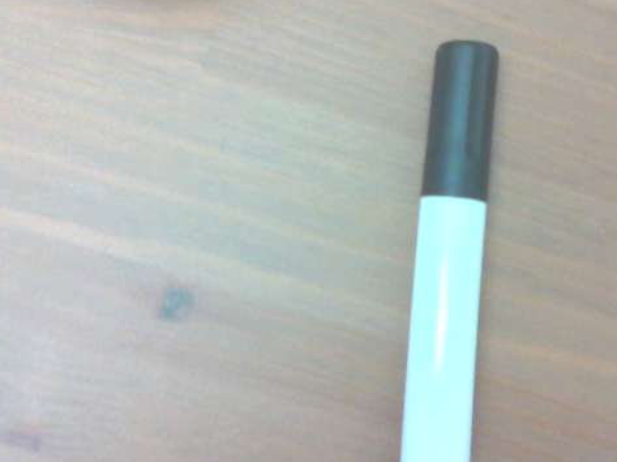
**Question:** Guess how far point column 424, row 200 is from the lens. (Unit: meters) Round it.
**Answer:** It's roughly 0.19 meters from the lens.

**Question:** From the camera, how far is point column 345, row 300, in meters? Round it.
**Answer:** 0.19 meters from the camera.

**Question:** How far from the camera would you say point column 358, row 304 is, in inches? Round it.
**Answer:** 8 inches or so.

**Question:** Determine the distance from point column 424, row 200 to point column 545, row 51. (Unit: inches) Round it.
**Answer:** About 2 inches apart.

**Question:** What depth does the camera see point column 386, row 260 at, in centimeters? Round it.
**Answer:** 19 centimeters, roughly.

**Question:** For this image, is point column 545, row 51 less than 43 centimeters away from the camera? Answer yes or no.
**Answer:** Yes.

